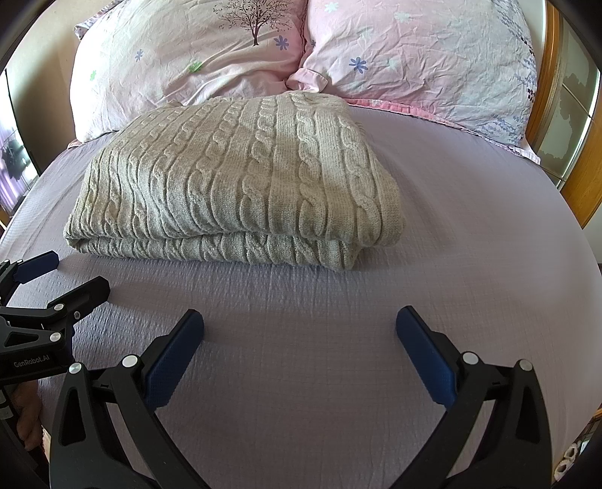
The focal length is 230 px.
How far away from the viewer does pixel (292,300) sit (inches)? 4 inches from the camera.
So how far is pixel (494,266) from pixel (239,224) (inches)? 7 inches or so.
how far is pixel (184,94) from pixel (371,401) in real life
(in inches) About 16 inches apart.
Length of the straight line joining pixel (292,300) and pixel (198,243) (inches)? About 2 inches, straight-line.
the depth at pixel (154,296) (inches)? Approximately 4 inches.
